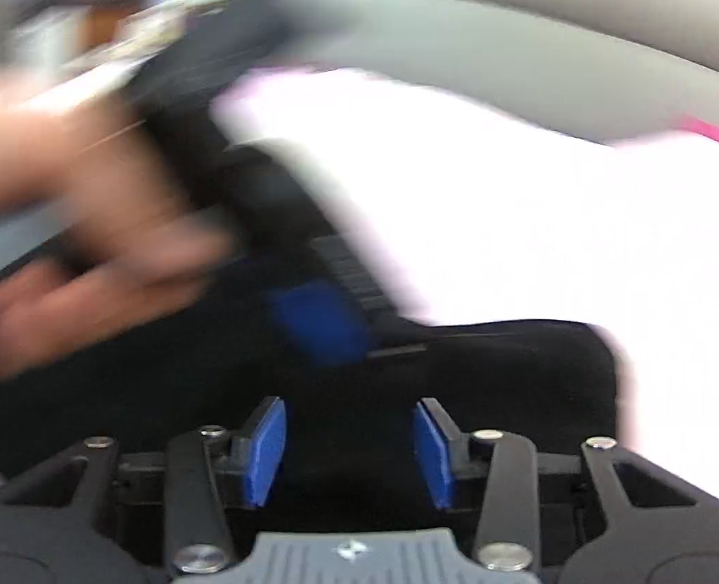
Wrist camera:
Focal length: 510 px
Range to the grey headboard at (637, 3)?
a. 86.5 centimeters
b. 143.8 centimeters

a. 86.5 centimeters

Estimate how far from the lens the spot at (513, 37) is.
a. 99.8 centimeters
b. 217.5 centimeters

a. 99.8 centimeters

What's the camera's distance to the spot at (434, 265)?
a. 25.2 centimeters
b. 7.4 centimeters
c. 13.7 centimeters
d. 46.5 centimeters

d. 46.5 centimeters

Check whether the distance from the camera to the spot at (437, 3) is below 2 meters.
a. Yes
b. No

a. Yes

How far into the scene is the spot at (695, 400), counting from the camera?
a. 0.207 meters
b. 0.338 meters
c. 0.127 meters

b. 0.338 meters

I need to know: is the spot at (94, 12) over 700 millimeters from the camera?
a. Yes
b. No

a. Yes

